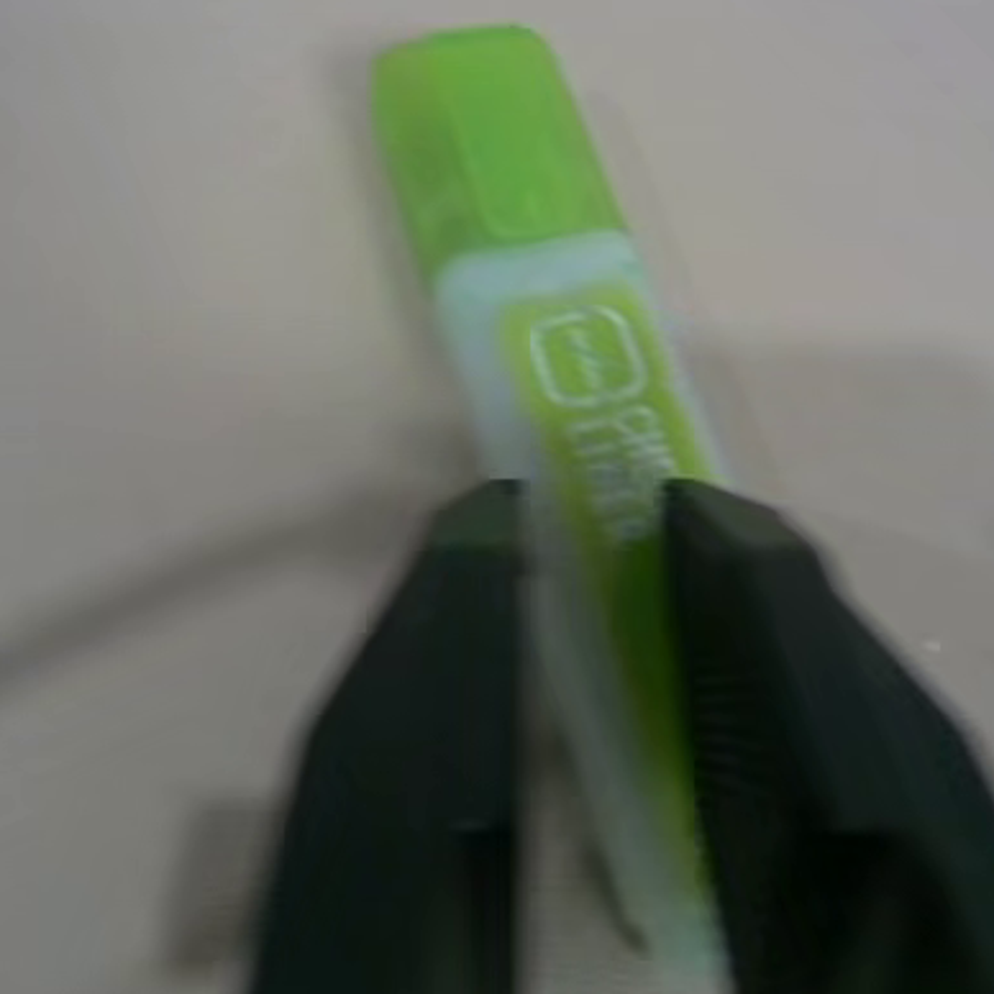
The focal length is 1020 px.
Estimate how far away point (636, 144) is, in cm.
13.8
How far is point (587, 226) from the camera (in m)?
0.114
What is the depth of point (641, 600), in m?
0.098
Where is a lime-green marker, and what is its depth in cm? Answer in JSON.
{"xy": [577, 395], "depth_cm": 10.7}
